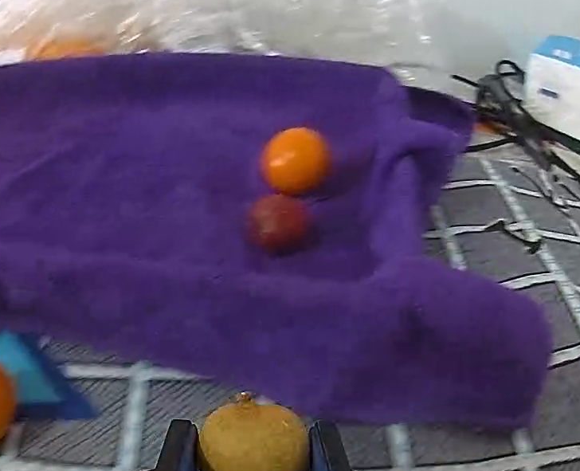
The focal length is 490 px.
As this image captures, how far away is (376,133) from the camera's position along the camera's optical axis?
24.6 centimetres

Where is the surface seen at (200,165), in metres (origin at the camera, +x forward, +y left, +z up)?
(0.250, 0.046, 0.037)

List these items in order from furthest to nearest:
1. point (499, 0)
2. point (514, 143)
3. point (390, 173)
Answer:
point (499, 0)
point (514, 143)
point (390, 173)

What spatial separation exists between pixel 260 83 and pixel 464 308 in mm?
210

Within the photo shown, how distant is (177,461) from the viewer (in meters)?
0.088

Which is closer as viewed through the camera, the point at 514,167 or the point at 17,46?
the point at 514,167

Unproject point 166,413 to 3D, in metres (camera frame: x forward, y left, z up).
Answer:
(0.146, 0.039, -0.056)

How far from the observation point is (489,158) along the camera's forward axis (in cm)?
28.6

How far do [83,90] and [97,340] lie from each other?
0.219 metres

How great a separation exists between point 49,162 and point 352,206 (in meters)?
0.169

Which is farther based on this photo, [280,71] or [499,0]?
[499,0]

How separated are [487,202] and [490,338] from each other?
0.118 metres

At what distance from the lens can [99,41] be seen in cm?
36.8

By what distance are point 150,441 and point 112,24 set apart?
358 mm

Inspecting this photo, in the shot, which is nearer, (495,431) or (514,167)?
(495,431)

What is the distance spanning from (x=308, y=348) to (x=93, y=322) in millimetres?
73

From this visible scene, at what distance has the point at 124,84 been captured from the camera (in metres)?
0.309

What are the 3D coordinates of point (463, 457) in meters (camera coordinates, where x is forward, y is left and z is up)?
(0.136, -0.056, -0.067)

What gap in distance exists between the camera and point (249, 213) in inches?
7.94

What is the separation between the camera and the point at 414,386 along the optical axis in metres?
0.143

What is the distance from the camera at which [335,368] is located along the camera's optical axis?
0.465 feet

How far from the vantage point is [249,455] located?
9.7 cm

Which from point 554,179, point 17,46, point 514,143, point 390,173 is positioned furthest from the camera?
point 17,46
